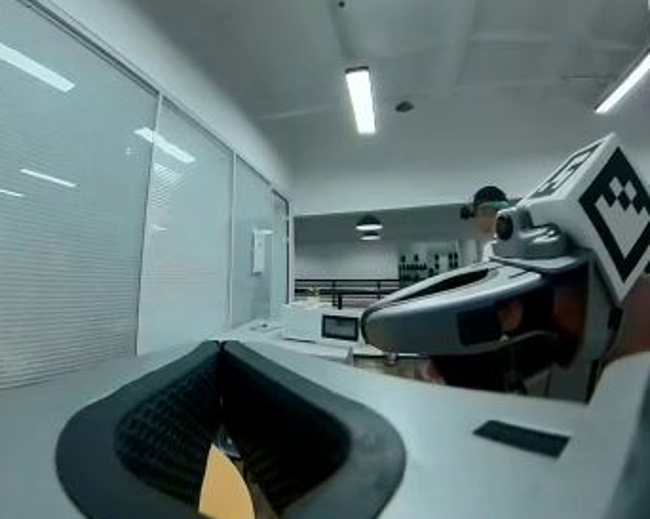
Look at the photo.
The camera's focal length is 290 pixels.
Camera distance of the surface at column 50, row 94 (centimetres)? It's about 70.2cm away.
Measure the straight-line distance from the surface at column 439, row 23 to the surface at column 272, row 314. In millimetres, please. Looks like 3639mm.
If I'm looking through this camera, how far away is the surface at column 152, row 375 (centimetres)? Its depth is about 7.3cm.
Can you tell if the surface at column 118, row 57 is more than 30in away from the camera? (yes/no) Yes
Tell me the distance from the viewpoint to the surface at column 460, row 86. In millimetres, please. The camera is 3466mm from the surface at column 460, row 86.
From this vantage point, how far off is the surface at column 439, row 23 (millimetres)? 2479mm, roughly.
